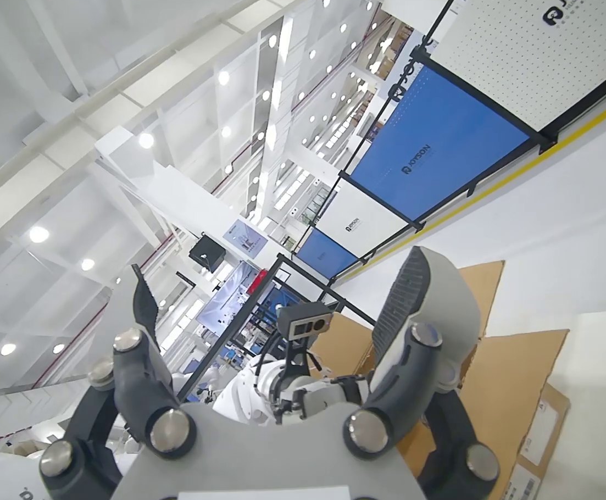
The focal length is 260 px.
Camera distance of point [222, 346]? Tell me briefly.
Answer: Looks like 1.01 meters.
Camera distance of point [466, 138]? Tell me briefly.
Answer: Looks like 2.22 meters.
Camera distance of point [504, 79]? Tell me briefly.
Answer: Looks like 1.75 meters.
Camera distance of point [546, 269]? Tell me briefly.
Answer: Looks like 1.27 meters.
